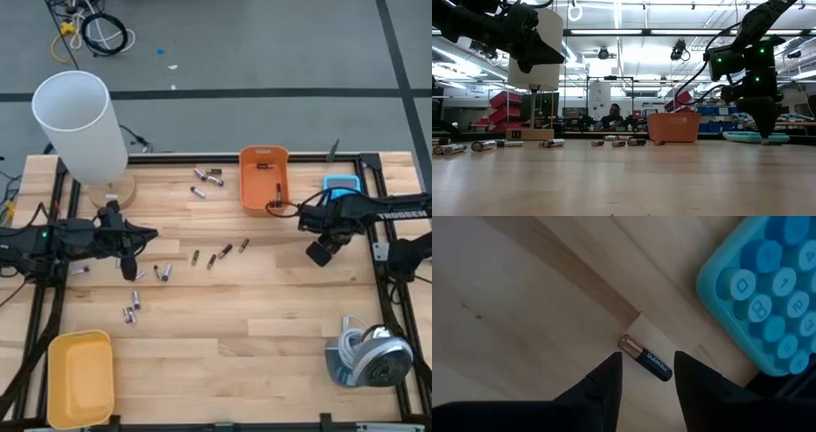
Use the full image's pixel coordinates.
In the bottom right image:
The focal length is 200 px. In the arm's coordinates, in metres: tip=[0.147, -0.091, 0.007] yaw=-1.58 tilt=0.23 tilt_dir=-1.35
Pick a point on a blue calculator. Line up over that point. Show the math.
Blue calculator: at (768, 300)
Where the gripper would land: (638, 349)
Gap right in the image ≈ 0.066 m
Gap up in the image ≈ 0.033 m
Image right, in the arm's axes = (cos(yaw), sin(yaw)) = (cos(-1.58), sin(-1.58)) = (-0.009, -1.000)
Image up, in the arm's axes = (-sin(yaw), cos(yaw)) = (1.000, -0.009)
Move = gap right · image right + gap up · image up = 0.066 · (-0.009, -1.000) + 0.033 · (1.000, -0.009) = (0.032, -0.066) m
Goal = tip + move = (0.147, -0.091) + (0.032, -0.066) = (0.179, -0.157) m
Distance to move = √(0.032² + (-0.066)²) = 0.073 m
Lined up to begin with (within 0.02 m)? 0.073 ≥ 0.02, so no
